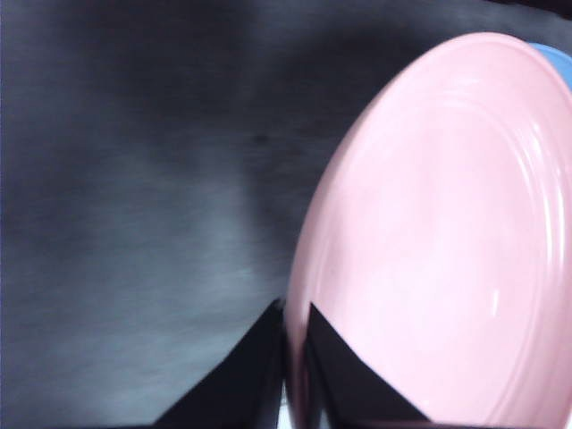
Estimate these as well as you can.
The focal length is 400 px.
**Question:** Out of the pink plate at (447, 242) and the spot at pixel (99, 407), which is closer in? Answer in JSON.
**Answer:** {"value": "pink plate at (447, 242)"}

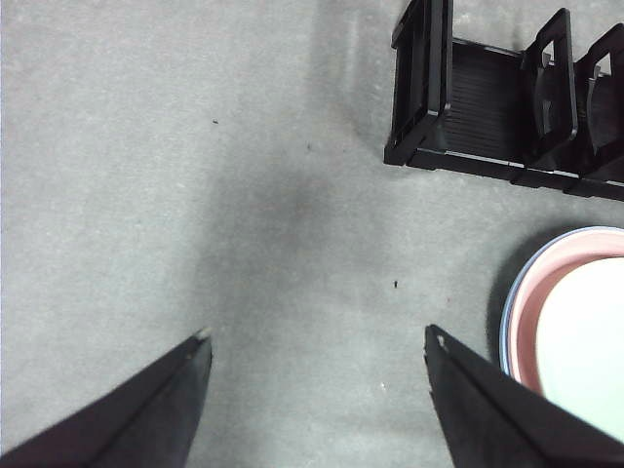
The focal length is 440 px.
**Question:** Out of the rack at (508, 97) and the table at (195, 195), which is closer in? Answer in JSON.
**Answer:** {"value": "table"}

